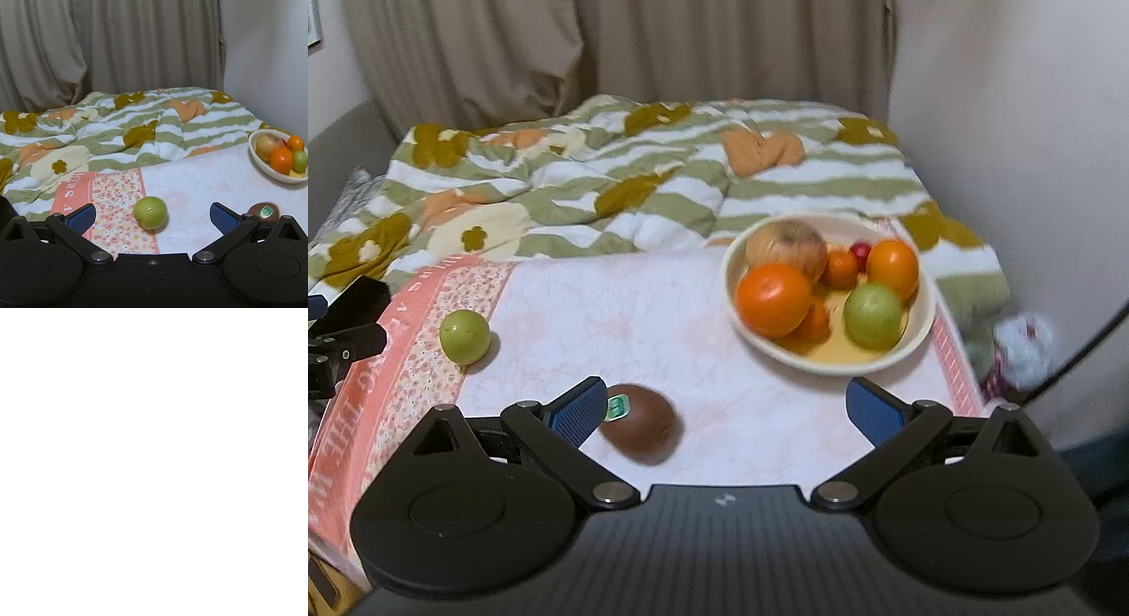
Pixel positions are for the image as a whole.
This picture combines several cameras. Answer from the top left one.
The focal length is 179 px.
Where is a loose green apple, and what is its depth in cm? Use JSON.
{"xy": [150, 212], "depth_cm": 26.1}
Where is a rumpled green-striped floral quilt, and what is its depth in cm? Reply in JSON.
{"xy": [105, 131], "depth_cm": 83.1}
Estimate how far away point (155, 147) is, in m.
0.676
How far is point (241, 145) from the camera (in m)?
0.440
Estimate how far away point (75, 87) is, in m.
1.109
